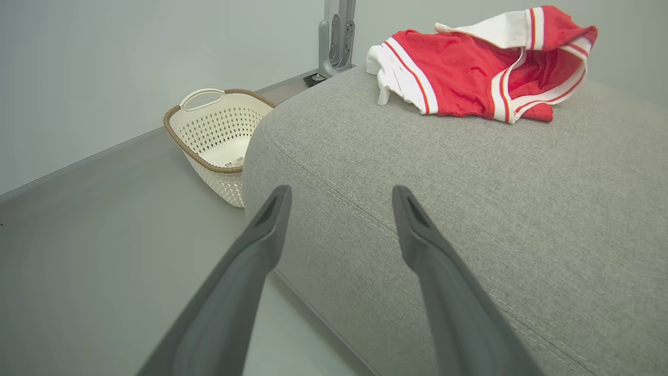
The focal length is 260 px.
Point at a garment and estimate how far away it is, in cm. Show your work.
Pixel: (492, 69)
Endpoints: (380, 90), (587, 56)
Size in the image = √((587 - 380)² + (90 - 56)²) = 210 px
Physical size ≈ 21.5 cm
Distance = focal length × physical size / size in the image = 260 × 21.5 / 210 = 26.6 cm
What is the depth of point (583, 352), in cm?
14.5
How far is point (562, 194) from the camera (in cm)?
20.1
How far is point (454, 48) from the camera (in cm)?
30.9
